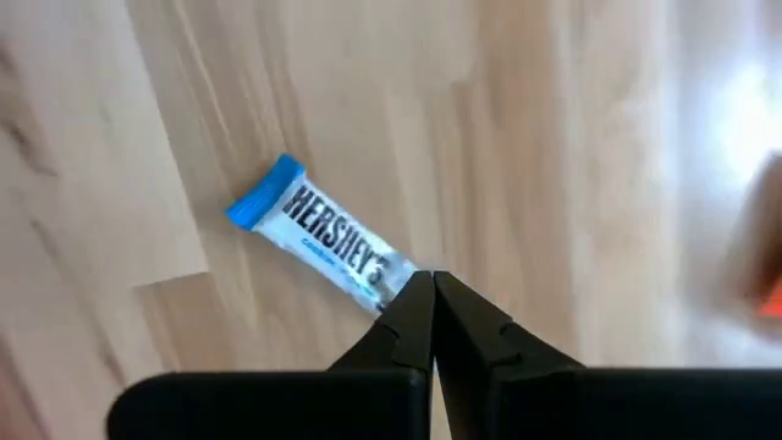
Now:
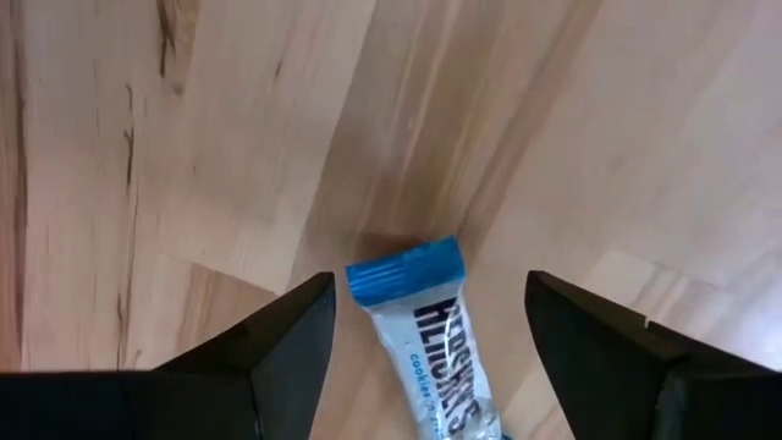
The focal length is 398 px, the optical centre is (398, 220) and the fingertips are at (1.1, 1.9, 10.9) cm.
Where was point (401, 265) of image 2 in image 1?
[259, 188]
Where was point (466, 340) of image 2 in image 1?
[335, 211]
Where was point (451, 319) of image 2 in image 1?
[311, 201]
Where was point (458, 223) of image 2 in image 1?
[282, 142]
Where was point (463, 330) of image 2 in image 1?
[328, 205]
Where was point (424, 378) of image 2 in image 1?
[322, 252]
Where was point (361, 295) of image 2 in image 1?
[245, 223]
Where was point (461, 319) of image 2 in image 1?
[320, 198]
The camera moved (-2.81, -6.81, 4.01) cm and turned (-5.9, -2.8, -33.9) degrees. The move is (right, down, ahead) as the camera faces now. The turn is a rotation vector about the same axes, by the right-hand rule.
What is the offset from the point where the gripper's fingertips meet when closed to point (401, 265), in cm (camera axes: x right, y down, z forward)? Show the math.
In image 1: (259, 188)
Lens distortion: small
Corrected for the turn = (259, 188) rotated by (5.9, 2.8, 33.9) degrees = (330, 82)
Disparity in y = 82 − 265 = -183 px
Pixels from centre = 82 − 220 = -138 px
Depth = (focal length × move down − pixels from centre × move ahead) ÷ disparity = (398 × (-6.81) − (-138) × 4.01) ÷ (-183) = (-2710.38 − (-553.38)) ÷ (-183) = -2157 ÷ (-183) = 11.8 cm
Right of the camera = (x − centre x) × depth ÷ focal length = (401 − 398) × 11.8 ÷ 398 = 0.1 cm
Down from the camera = (y − centre y) × depth ÷ focal length = (265 − 220) × 11.8 ÷ 398 = 1.3 cm
From the fingertips = (right, down, depth) − fingertips = (0.1, 1.3, 11.8) − (1.1, 1.9, 10.9) = (-1.0, -0.6, 0.9) cm
Would closing now pinch that exact spot? maybe
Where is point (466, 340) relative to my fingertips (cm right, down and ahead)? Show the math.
In image 1: (335, 211)
Lens distortion: small
Corrected for the turn = (335, 211) rotated by (5.9, 2.8, 33.9) degrees = (381, 144)
Disparity in y = 144 − 340 = -196 px
Pixels from centre = 144 − 220 = -76 px
Depth = (focal length × move down − pixels from centre × move ahead) ÷ disparity = (398 × (-6.81) − (-76) × 4.01) ÷ (-196) = (-2710.38 − (-304.76)) ÷ (-196) = -2405.62 ÷ (-196) = 12.3 cm
Right of the camera = (x − centre x) × depth ÷ focal length = (466 − 398) × 12.3 ÷ 398 = 2.1 cm
Down from the camera = (y − centre y) × depth ÷ focal length = (340 − 220) × 12.3 ÷ 398 = 3.7 cm
From the fingertips = (right, down, depth) − fingertips = (2.1, 3.7, 12.3) − (1.1, 1.9, 10.9) = (1.0, 1.8, 1.4) cm
Would closing now pinch that exact spot? no
